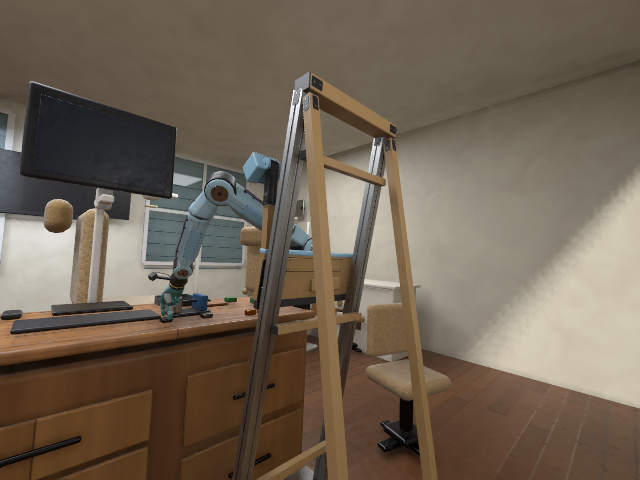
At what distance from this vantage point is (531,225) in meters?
3.195

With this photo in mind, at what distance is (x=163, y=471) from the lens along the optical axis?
111.0 centimetres

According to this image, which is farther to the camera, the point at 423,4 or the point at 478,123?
the point at 478,123

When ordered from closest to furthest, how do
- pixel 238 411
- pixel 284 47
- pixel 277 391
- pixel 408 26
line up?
1. pixel 238 411
2. pixel 277 391
3. pixel 408 26
4. pixel 284 47

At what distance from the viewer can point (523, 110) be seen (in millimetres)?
3327

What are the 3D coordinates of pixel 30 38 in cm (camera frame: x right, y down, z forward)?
(-273.6, -190.4, 276.0)

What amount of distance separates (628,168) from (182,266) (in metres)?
3.798

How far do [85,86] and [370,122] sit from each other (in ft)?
13.737

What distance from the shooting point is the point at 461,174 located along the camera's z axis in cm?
377.3

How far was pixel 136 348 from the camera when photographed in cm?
110.1

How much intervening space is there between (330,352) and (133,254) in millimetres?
5315

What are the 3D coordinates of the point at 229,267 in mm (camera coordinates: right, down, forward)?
(-1912, 581, 6173)

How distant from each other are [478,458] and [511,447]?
1.016 feet

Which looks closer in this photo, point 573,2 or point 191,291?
point 573,2

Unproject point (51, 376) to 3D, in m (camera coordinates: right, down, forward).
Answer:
(-0.824, 0.419, 0.897)

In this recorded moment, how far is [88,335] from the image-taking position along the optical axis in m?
1.005

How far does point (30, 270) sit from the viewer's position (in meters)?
4.104

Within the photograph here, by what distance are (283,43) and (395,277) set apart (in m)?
3.245

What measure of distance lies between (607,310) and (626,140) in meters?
1.592

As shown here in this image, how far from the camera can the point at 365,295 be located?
3719mm

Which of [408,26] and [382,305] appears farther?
[408,26]

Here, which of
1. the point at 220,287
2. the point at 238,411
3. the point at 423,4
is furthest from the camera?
the point at 220,287

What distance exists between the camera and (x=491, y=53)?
2.688 meters
